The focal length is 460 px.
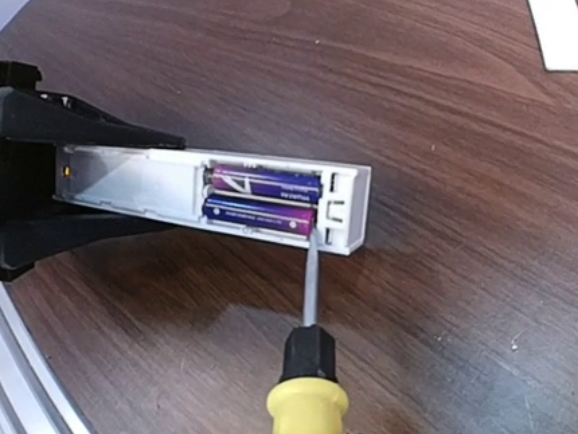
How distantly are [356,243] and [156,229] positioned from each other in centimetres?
8.6

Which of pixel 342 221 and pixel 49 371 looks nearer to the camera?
pixel 342 221

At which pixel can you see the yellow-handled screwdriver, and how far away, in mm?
(307, 430), 86 mm

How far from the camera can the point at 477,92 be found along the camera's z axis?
0.21 m

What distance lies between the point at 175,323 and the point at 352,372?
0.09 metres

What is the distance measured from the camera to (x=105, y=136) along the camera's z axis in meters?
0.17

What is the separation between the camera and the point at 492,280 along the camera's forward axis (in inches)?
6.76

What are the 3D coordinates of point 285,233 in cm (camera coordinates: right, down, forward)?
(-0.1, 0.6, 15.8)

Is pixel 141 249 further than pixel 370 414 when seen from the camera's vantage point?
Yes

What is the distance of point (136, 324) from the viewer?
0.725 feet

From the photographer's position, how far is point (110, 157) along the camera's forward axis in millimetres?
185

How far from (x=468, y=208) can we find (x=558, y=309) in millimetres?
59

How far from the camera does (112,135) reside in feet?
0.57

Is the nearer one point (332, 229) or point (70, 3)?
point (332, 229)

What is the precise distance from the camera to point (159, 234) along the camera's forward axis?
24.0 cm

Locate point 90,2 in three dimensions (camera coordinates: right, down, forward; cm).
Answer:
(-20.9, -22.5, 41.2)

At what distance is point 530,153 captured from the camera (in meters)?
0.19
